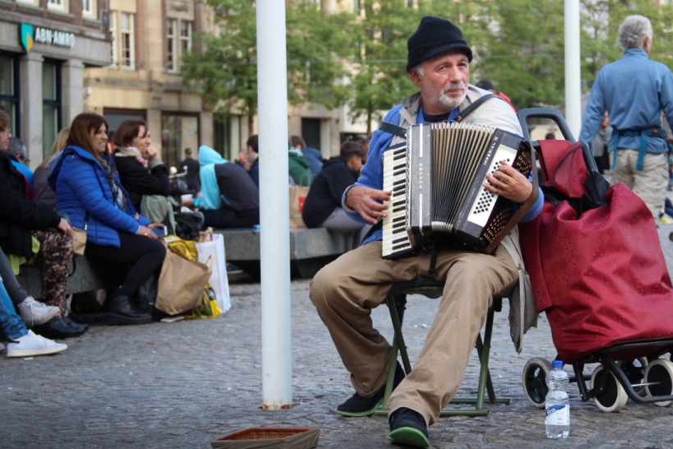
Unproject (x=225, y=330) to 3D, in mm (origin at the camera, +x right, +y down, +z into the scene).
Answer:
(-808, 772, 8976)

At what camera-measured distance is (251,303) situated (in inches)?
427

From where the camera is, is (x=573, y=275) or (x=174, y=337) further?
(x=174, y=337)

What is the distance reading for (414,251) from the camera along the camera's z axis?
16.6 ft

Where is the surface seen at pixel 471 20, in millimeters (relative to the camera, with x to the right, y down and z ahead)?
(5927, -8972, 54224)

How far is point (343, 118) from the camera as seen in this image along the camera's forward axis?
196ft

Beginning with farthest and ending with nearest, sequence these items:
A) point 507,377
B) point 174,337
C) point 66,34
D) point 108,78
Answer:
point 108,78 > point 66,34 > point 174,337 > point 507,377

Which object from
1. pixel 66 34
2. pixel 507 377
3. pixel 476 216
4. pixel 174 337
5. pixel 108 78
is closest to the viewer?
pixel 476 216

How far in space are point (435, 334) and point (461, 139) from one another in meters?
0.80

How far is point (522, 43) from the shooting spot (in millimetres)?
54701

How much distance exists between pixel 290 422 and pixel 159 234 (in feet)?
17.7

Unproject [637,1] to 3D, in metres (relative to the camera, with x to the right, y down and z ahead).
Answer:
(13.19, -9.80, 53.86)

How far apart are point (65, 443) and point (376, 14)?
4756 centimetres

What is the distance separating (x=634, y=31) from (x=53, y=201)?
15.6ft

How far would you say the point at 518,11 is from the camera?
53.4 m

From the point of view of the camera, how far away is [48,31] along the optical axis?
3256cm

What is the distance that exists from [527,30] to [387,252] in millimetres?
49568

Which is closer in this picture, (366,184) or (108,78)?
(366,184)

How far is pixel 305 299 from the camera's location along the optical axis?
10873 mm

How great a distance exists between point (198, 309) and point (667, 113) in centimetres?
400

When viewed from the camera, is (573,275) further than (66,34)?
No

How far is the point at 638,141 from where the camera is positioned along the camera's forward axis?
31.0ft

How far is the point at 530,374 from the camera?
5.39m
